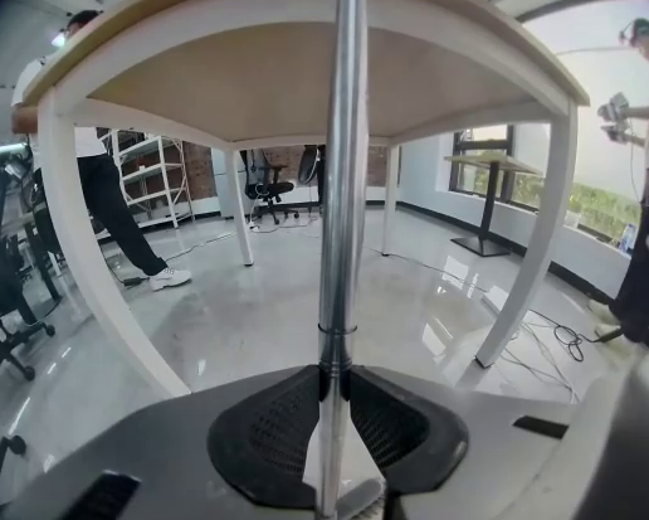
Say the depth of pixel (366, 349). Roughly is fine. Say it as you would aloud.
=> Fifty-three centimetres
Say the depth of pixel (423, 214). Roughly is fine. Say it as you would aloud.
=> Two hundred fifty-four centimetres
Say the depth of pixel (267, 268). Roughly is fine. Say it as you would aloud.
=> One hundred six centimetres
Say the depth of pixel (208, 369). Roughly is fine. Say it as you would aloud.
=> Forty-six centimetres
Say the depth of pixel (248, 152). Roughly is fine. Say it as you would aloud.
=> One hundred eighty-four centimetres
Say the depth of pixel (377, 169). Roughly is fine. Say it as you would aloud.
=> Three hundred three centimetres
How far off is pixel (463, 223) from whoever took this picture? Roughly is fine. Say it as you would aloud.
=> One hundred eighty-five centimetres
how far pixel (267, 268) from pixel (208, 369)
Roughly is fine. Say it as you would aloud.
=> Sixty-six centimetres
